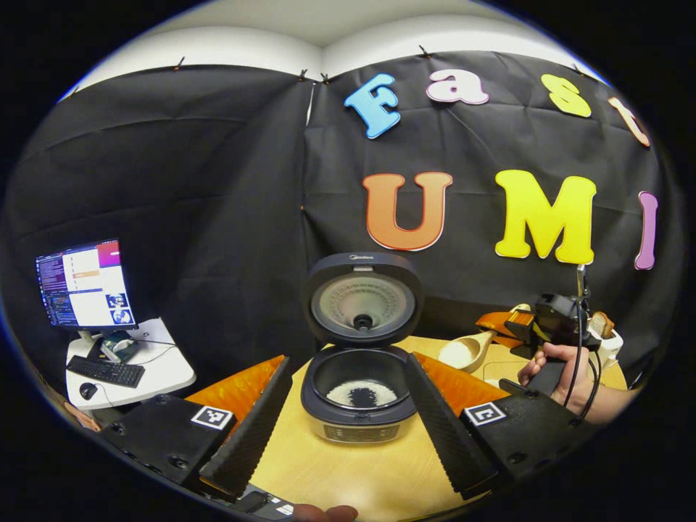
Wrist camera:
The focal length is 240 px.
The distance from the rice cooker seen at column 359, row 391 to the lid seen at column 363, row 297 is 25.5 cm.
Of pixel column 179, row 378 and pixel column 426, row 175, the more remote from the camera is pixel column 426, row 175.
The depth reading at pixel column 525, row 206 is 49.3 cm.
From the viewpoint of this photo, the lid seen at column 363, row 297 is 41.7 cm away.
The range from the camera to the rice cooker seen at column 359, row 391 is 43.5 cm.
